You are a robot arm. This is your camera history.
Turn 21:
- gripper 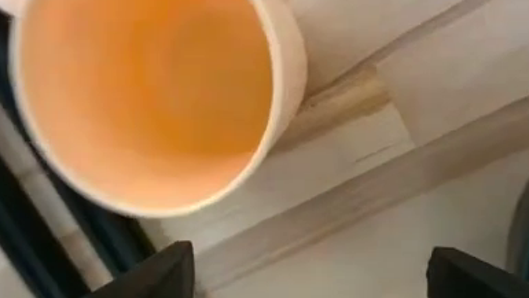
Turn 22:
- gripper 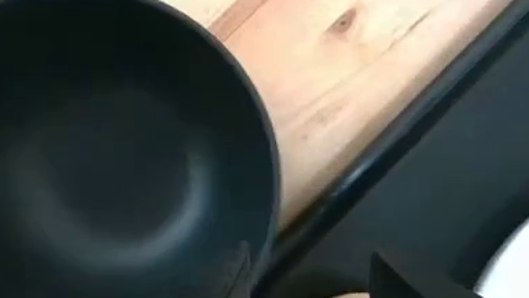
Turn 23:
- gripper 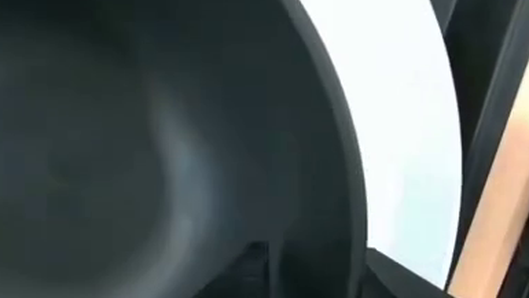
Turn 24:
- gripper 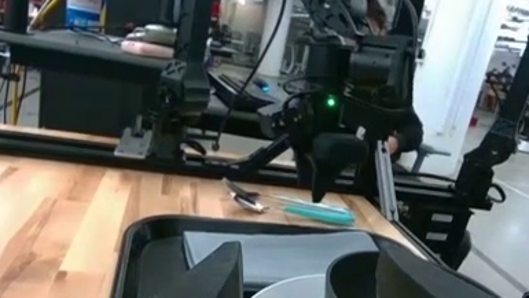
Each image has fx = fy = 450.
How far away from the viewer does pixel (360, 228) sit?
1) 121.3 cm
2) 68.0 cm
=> 2)
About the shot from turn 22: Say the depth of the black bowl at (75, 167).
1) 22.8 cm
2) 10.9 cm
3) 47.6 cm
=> 1)
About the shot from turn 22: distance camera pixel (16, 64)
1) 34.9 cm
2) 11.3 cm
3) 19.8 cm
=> 3)
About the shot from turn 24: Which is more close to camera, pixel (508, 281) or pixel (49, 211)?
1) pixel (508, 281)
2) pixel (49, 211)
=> 2)
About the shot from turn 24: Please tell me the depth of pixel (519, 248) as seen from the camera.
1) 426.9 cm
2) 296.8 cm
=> 2)
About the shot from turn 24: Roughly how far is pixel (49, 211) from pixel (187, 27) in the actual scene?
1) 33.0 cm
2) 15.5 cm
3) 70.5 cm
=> 1)
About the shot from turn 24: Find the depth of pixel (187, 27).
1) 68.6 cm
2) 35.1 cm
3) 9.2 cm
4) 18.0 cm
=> 1)
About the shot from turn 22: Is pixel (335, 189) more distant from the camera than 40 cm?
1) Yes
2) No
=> 2)
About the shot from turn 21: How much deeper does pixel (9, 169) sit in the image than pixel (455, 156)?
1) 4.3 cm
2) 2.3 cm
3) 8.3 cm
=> 1)
